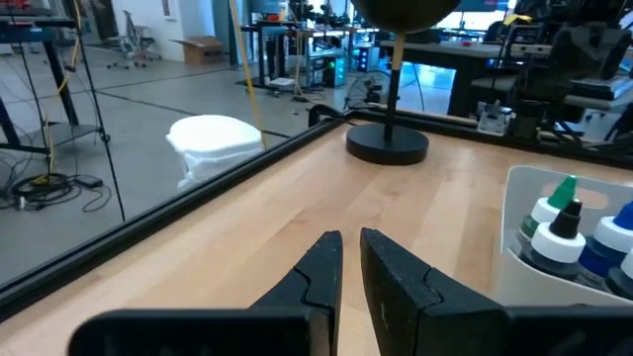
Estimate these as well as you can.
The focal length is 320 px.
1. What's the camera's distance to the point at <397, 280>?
7.1 centimeters.
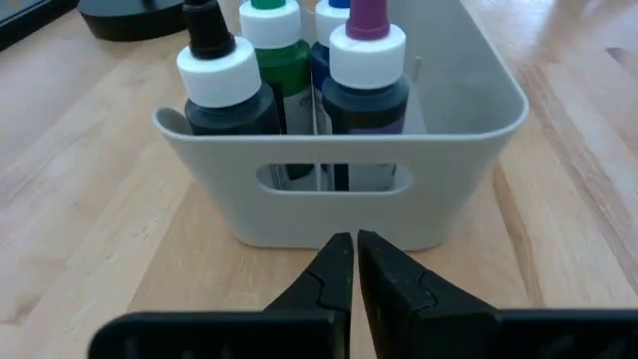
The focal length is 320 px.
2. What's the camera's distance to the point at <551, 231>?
17.7 centimeters.
